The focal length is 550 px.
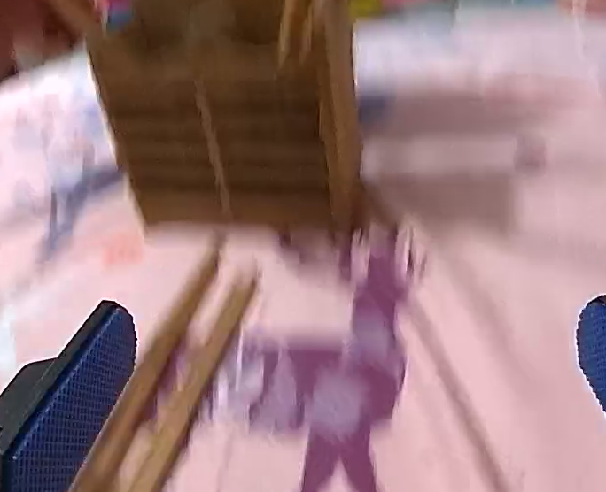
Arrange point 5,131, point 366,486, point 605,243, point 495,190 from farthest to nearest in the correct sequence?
1. point 5,131
2. point 495,190
3. point 605,243
4. point 366,486

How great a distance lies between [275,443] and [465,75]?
350 mm

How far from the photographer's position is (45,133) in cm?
51.0

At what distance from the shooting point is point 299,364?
10.01 inches

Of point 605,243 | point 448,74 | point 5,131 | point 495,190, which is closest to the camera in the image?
point 605,243

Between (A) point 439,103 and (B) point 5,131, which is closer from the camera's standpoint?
(A) point 439,103

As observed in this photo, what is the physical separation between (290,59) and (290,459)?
7.30 inches

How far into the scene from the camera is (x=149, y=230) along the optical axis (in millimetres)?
357

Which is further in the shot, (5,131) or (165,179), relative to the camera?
(5,131)

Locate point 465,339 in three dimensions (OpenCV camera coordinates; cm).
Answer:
(7.4, 4.5, 24.3)

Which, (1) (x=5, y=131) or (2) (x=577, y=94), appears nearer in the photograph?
(2) (x=577, y=94)

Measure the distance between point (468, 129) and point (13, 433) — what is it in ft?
1.205

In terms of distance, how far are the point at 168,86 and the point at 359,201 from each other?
137 mm

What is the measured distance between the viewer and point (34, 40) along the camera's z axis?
5.999ft

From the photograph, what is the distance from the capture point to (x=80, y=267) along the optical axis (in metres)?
0.335

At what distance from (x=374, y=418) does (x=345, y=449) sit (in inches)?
0.75

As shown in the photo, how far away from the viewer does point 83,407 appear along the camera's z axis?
9.0 centimetres

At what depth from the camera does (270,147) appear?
294 mm

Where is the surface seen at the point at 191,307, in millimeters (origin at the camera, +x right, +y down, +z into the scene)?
(-61, 35, 294)

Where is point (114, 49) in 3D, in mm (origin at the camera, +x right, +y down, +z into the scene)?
(-108, -105, 279)

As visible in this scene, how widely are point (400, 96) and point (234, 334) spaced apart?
0.845 ft

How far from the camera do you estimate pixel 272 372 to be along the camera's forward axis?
0.831 feet

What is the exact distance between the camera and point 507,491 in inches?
7.26
